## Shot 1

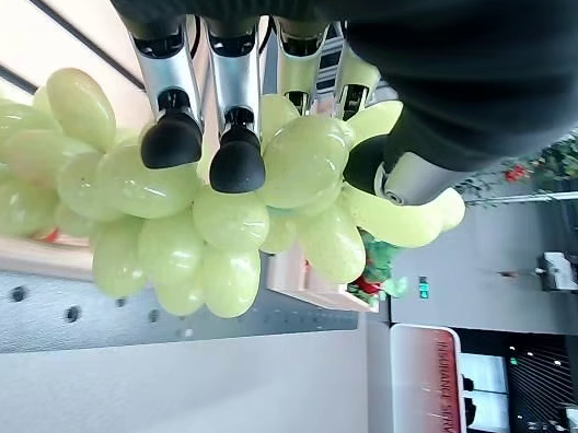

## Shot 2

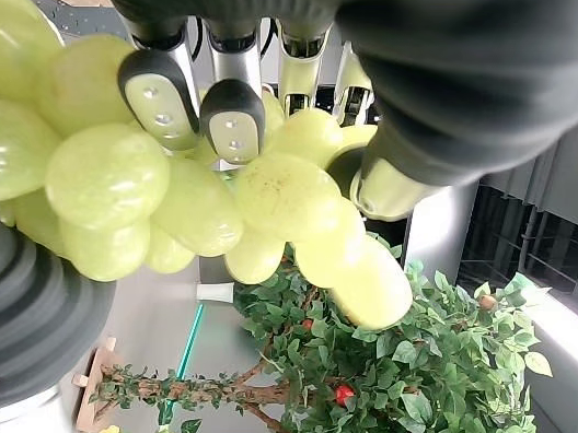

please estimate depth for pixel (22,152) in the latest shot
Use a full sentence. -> The camera sees pixel (22,152) in the latest shot at a depth of 9 cm.
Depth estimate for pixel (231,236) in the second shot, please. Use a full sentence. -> Pixel (231,236) in the second shot is at a depth of 11 cm.
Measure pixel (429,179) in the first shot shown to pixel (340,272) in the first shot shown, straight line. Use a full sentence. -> The real-world distance between pixel (429,179) in the first shot shown and pixel (340,272) in the first shot shown is approximately 6 cm.
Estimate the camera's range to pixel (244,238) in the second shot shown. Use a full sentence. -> Looking through the camera, pixel (244,238) in the second shot shown is about 12 cm away.
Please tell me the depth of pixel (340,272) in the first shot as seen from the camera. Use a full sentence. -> The distance between the camera and pixel (340,272) in the first shot comes out to 14 cm.
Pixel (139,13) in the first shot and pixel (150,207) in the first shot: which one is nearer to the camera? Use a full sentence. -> The nearer to the camera, of pixel (139,13) in the first shot and pixel (150,207) in the first shot, is pixel (139,13) in the first shot.
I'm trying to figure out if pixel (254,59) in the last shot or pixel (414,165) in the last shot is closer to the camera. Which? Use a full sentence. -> In the comparison between pixel (254,59) in the last shot and pixel (414,165) in the last shot, the closer to the camera is pixel (414,165) in the last shot.
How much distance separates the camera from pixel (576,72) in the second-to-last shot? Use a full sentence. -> Pixel (576,72) in the second-to-last shot lies at roughly 5 cm from the camera.
